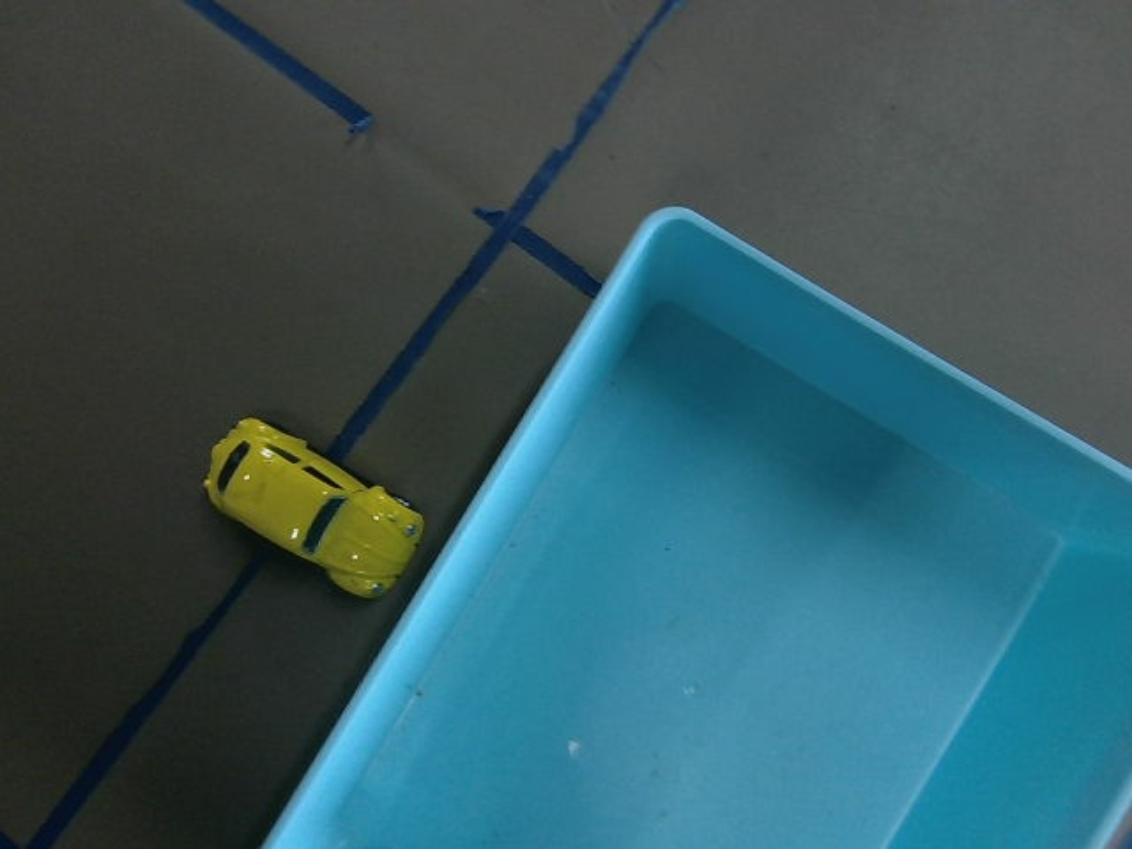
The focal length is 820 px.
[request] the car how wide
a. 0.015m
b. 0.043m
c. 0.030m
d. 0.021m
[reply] b.
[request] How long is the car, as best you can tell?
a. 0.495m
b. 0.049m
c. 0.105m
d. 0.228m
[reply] c.
